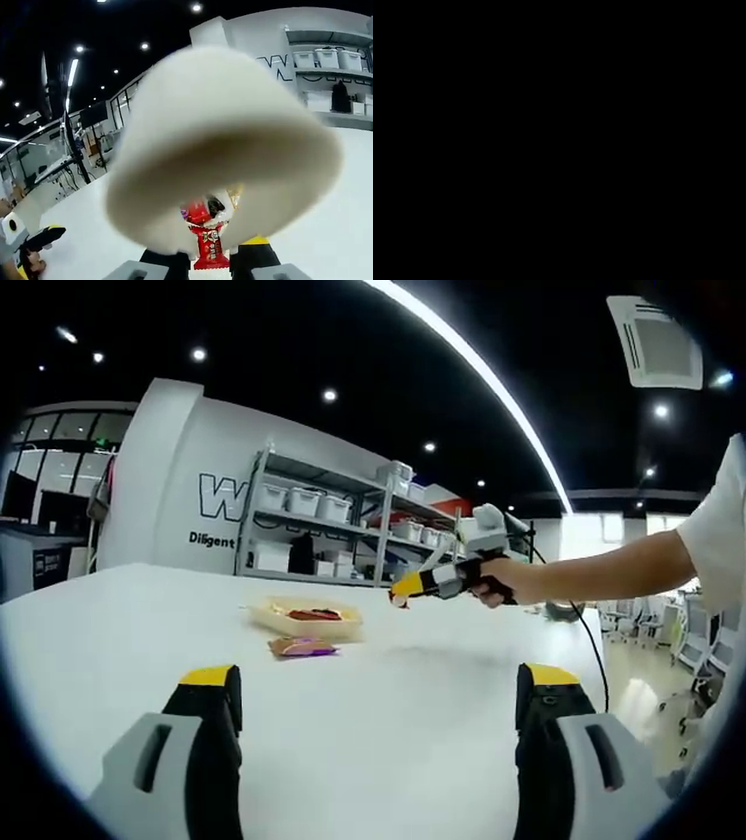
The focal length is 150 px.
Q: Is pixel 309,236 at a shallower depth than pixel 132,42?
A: Yes
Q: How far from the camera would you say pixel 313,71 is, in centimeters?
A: 118.1
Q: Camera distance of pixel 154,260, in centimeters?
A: 5.7
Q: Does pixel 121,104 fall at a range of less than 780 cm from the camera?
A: Yes
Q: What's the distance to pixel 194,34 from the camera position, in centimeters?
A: 238.5
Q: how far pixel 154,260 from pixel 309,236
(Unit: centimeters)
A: 21.7
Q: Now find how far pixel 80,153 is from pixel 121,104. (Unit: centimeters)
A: 531.9
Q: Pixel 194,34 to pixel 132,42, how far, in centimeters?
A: 156.2
